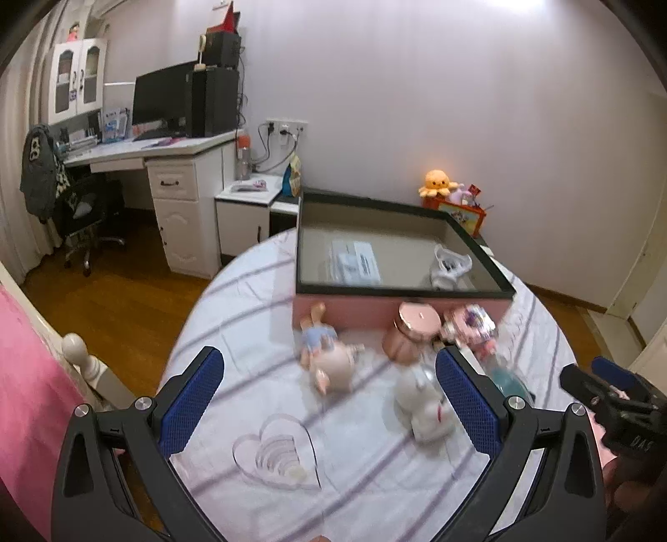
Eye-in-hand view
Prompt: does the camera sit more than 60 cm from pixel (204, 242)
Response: Yes

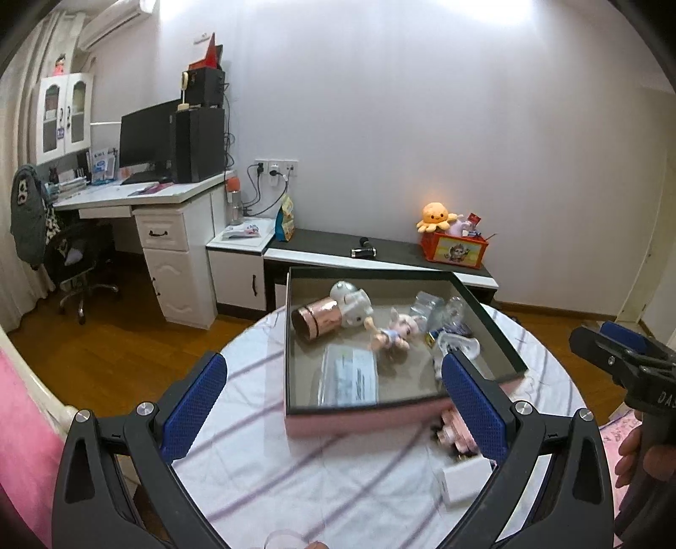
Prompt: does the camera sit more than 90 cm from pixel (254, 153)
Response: Yes

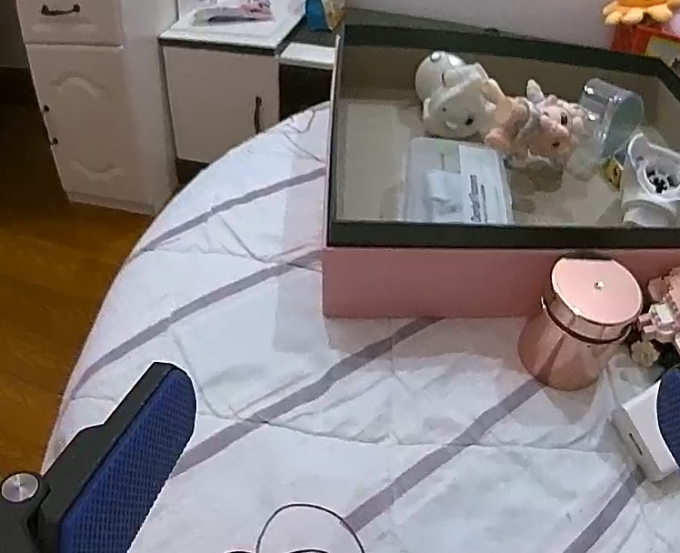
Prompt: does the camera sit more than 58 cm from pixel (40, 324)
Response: Yes

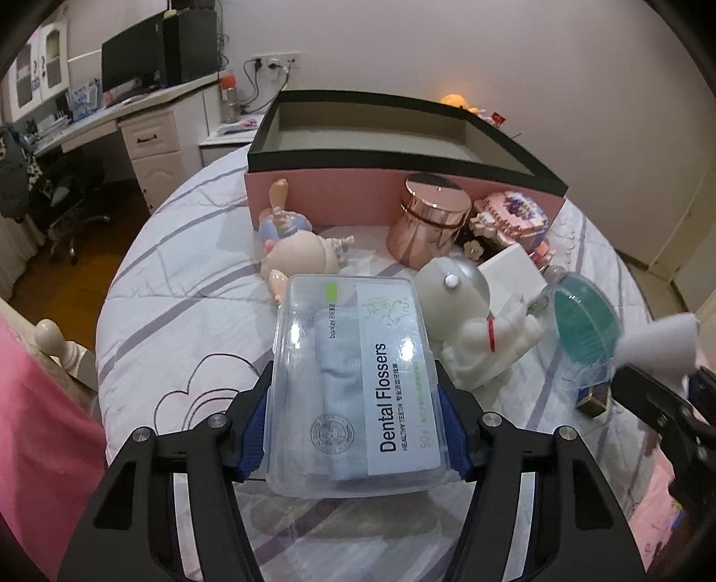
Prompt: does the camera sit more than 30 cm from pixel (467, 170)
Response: No

